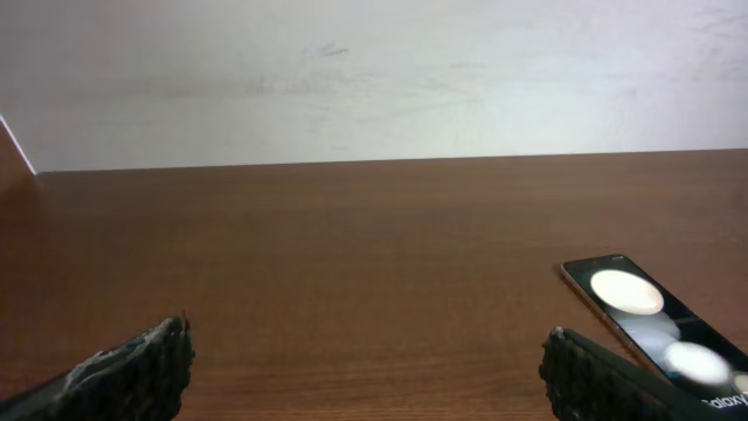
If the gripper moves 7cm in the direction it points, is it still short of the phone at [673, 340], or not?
Yep

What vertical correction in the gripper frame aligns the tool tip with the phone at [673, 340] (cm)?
It's 14.4cm down.

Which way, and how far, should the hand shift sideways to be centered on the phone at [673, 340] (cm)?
Roughly 23.0cm right for the phone at [673, 340].

